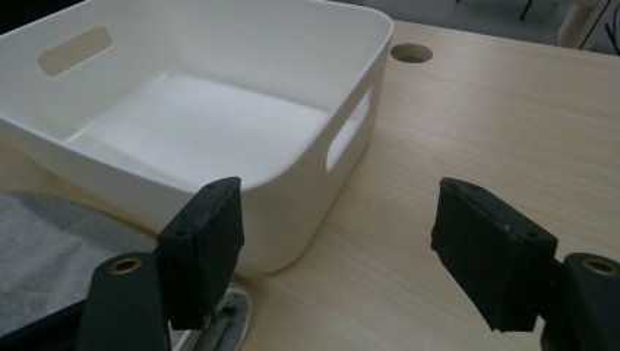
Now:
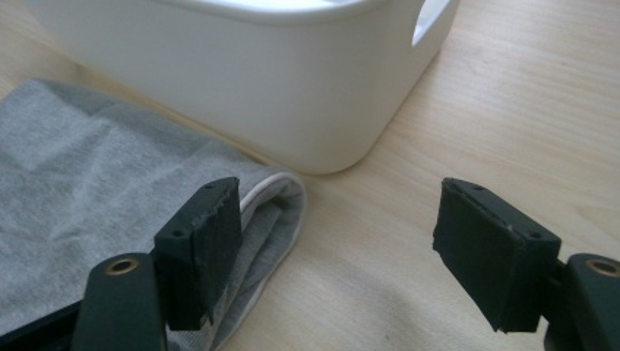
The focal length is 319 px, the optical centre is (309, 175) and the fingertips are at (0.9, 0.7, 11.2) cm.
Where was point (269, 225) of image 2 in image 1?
[219, 331]
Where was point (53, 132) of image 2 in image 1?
[27, 248]
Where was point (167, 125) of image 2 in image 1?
[132, 238]
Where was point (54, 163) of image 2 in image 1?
[28, 282]
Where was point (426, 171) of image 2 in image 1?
[354, 261]
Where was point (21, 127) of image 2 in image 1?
out of view
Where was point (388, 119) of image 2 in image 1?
[322, 215]
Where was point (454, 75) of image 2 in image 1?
[379, 166]
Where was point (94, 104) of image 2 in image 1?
[65, 218]
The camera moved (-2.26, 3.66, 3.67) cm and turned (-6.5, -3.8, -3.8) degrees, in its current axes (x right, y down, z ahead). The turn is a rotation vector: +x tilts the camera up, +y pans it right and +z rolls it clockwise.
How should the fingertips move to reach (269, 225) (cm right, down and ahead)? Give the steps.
Same point in image 1: (219, 331)
Lens distortion: small
With the camera's turn undone = (219, 331) rotated by (6.5, 3.8, 3.8) degrees = (237, 281)
Shift in y = 281 - 225 = 56 px
Pixels from centre = 281 - 175 = 106 px
Depth = (focal length * move down - pixels from centre * move ahead) / shift = (319 * 3.66 - 106 * 3.67) / 56 = (1167.54 - 389.02) / 56 = 778.52 / 56 = 13.9 cm
Right of the camera = (x - centre x) * depth / focal length = (269 - 309) * 13.9 / 319 = -1.7 cm
Down from the camera = (y - centre y) * depth / focal length = (225 - 175) * 13.9 / 319 = 2.2 cm
Offset = (right, down, depth) - fingertips = (-1.7, 2.2, 13.9) - (0.9, 0.7, 11.2) = (-2.6, 1.5, 2.7) cm
Between the fingers? no
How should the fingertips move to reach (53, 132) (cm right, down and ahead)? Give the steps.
Same point in image 1: (27, 248)
Lens distortion: small
With the camera's turn undone = (27, 248) rotated by (6.5, 3.8, 3.8) degrees = (64, 191)
Shift in y = 191 - 132 = 59 px
Pixels from centre = 191 - 175 = 16 px
Depth = (focal length * move down - pixels from centre * move ahead) / shift = (319 * 3.66 - 16 * 3.67) / 59 = (1167.54 - 58.72) / 59 = 1108.82 / 59 = 18.8 cm
Right of the camera: about -15.3 cm
Down from the camera: about -2.6 cm
Offset = (right, down, depth) - fingertips = (-15.3, -2.6, 18.8) - (0.9, 0.7, 11.2) = (-16.2, -3.3, 7.6) cm
Between the fingers? no
